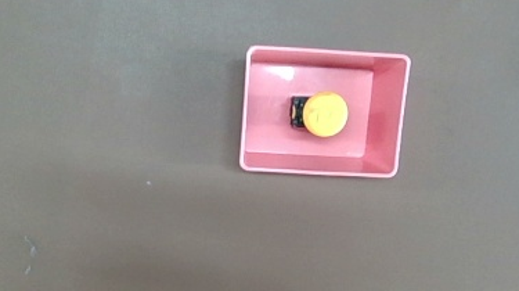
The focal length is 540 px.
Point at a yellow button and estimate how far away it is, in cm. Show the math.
Pixel: (324, 108)
Opposite edges: (303, 114), (348, 114)
Size in the image = 348 − 303 = 45 px
True size ≈ 3.8 cm
Depth = focal length × true size / size in the image = 540 × 3.8 / 45 = 45.6 cm
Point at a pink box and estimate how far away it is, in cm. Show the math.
Pixel: (370, 81)
Opposite edges: (244, 107), (402, 117)
Size in the image = √((402 − 244)² + (117 − 107)²) = 158 px
True size ≈ 15.0 cm
Depth = focal length × true size / size in the image = 540 × 15.0 / 158 = 51.3 cm
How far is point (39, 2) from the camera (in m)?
0.514
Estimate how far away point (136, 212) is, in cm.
55.8
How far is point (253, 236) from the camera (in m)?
0.566
